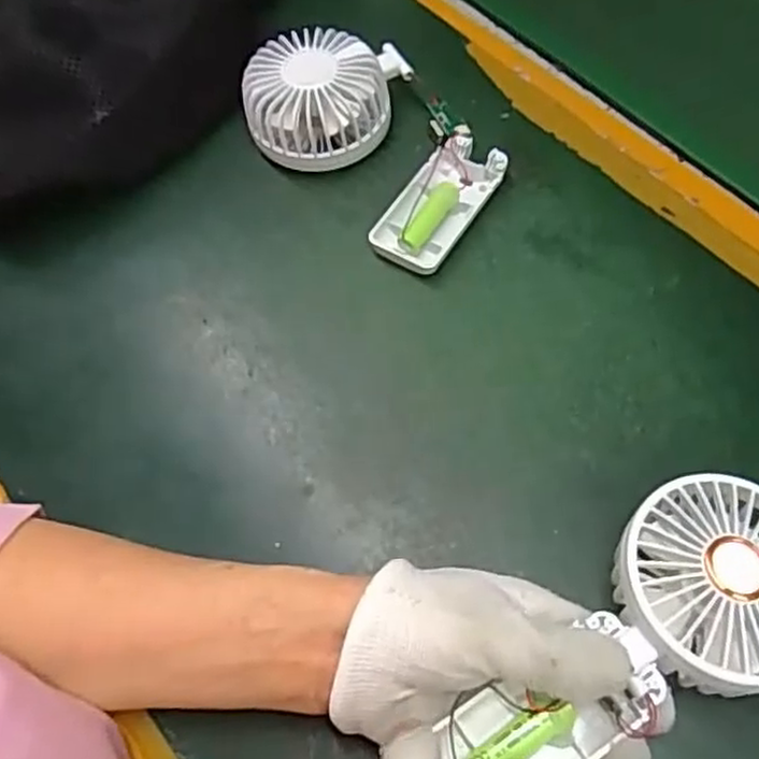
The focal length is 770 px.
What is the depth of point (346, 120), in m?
0.444
